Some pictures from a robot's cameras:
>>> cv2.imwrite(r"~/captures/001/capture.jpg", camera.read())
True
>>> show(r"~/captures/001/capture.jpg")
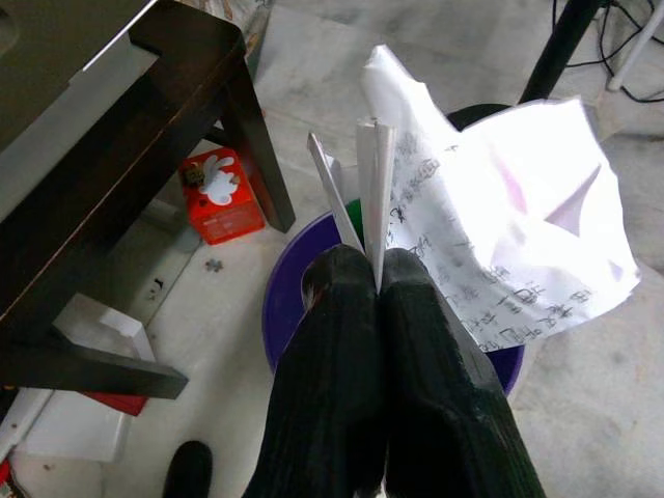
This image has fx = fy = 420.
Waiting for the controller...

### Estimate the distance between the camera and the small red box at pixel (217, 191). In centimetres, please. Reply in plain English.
From the viewpoint of this photo, the small red box at pixel (217, 191) is 72.0 cm away.

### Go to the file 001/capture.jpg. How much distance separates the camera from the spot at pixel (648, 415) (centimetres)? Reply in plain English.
Measured from the camera, the spot at pixel (648, 415) is 67.3 cm away.

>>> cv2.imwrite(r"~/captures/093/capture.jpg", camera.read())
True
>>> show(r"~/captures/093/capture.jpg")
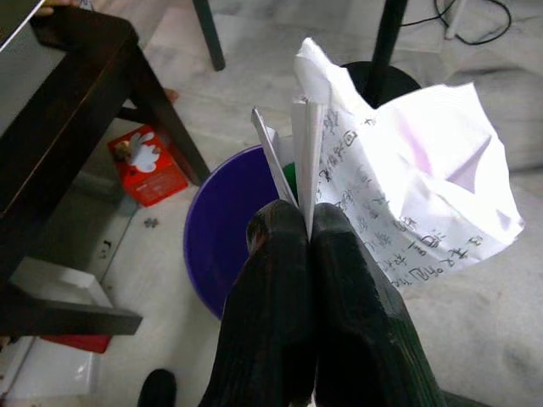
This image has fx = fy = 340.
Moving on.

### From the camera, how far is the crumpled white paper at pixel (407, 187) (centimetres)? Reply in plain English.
From the viewpoint of this photo, the crumpled white paper at pixel (407, 187) is 10.7 cm away.

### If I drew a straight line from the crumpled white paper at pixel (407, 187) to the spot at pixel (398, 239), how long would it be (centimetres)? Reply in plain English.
The distance from the crumpled white paper at pixel (407, 187) to the spot at pixel (398, 239) is 1.7 cm.

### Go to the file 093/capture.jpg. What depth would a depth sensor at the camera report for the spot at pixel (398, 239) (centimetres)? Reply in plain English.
The distance between the lens and the spot at pixel (398, 239) is 11.1 cm.

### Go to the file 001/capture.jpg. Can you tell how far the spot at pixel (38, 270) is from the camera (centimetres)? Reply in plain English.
As far as I can tell, the spot at pixel (38, 270) is 33.3 cm from the camera.

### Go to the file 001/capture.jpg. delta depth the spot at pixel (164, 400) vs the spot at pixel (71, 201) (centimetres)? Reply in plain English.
The spot at pixel (164, 400) is more remote from the camera than the spot at pixel (71, 201) by 36.6 cm.

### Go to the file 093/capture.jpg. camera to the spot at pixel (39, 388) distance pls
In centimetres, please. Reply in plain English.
The spot at pixel (39, 388) is at a depth of 67.1 cm.

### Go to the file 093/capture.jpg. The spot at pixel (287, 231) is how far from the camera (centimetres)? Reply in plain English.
Seen from the camera, the spot at pixel (287, 231) lies at a depth of 7.2 cm.

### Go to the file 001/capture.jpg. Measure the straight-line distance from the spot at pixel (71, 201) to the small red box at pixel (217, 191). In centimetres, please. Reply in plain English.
The Euclidean distance from the spot at pixel (71, 201) to the small red box at pixel (217, 191) measures 37.0 cm.

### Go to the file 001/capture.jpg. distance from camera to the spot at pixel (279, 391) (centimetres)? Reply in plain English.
The spot at pixel (279, 391) sits 6.1 cm from the camera.

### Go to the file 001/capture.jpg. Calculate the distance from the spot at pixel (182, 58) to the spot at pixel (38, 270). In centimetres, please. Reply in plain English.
The direct distance between the spot at pixel (182, 58) and the spot at pixel (38, 270) works out to 23.1 cm.

